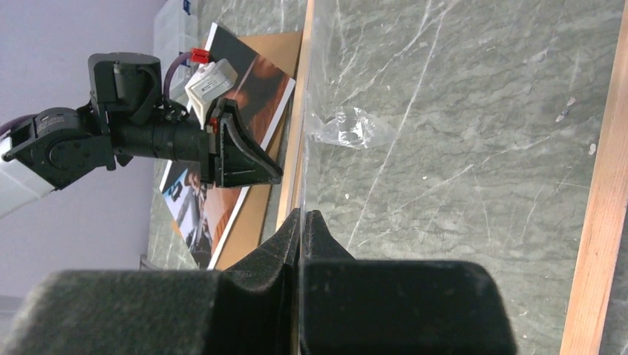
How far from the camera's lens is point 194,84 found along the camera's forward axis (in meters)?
0.341

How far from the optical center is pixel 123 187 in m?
0.783

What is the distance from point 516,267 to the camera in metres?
0.257

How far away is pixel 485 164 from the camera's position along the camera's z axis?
0.911ft

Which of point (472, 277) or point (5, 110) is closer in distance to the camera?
point (472, 277)

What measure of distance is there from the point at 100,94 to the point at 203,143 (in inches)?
4.54

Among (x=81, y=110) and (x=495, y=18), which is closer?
(x=495, y=18)

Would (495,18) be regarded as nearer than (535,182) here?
No

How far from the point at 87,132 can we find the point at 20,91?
1.559ft

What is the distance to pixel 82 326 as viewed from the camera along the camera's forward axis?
0.030 m

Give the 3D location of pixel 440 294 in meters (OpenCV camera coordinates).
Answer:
(0.012, 0.012, 0.031)

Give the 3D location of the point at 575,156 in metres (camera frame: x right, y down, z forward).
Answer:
(0.196, -0.016, 0.235)

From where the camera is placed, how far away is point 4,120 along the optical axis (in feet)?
2.078

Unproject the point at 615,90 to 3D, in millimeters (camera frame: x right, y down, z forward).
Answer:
(213, -61, 221)

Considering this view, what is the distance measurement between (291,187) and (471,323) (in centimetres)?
40.5

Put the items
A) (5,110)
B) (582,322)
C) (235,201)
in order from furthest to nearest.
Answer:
(5,110) → (235,201) → (582,322)

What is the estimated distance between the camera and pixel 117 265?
79.6 centimetres

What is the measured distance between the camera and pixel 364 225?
363mm

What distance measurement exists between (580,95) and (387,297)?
0.289 meters

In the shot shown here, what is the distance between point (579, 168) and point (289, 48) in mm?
376

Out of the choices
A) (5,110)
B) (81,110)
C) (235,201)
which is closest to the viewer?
(81,110)

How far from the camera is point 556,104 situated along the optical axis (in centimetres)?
24.5
